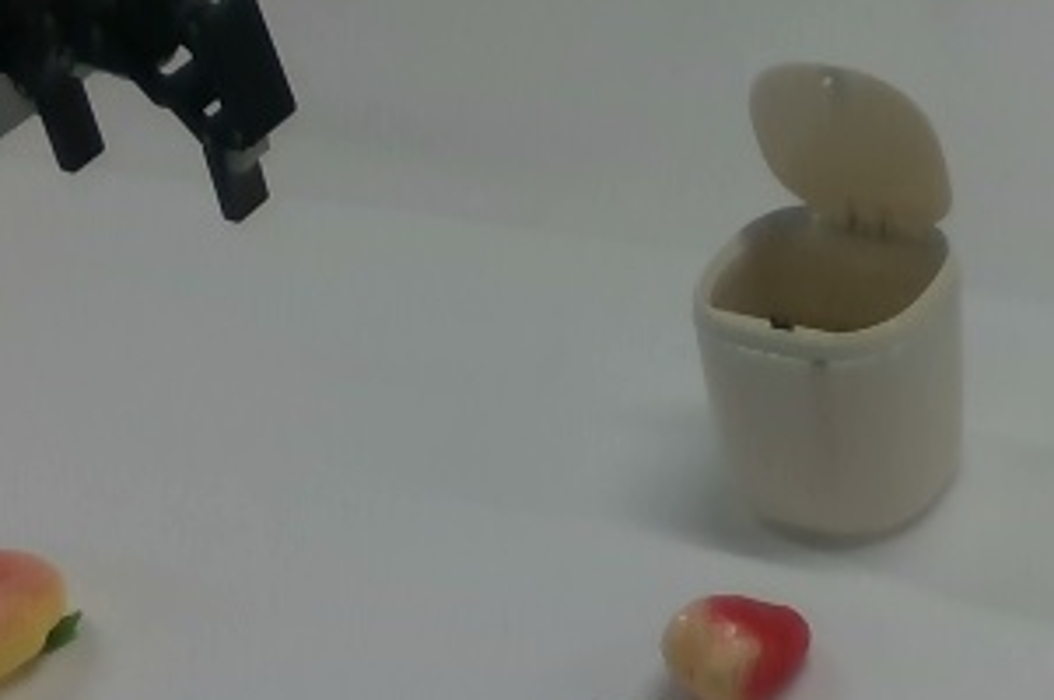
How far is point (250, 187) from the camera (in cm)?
85.0
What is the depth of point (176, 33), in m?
0.828
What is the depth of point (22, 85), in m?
0.876
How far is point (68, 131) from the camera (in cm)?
89.5
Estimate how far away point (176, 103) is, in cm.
82.3
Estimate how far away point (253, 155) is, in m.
0.847
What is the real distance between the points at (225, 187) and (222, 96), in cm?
5.1
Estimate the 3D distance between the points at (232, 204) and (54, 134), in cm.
9.4
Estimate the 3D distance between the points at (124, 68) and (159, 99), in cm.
1.8
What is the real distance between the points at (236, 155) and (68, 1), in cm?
8.7
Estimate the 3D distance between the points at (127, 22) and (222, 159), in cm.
6.5
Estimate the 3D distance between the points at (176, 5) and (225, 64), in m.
0.030
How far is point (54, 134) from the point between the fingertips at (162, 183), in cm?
5.0
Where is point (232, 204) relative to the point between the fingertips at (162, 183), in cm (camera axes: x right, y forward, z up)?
3.6, -3.5, -1.1
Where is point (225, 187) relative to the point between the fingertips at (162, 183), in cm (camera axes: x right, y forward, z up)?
3.5, -4.1, -0.5
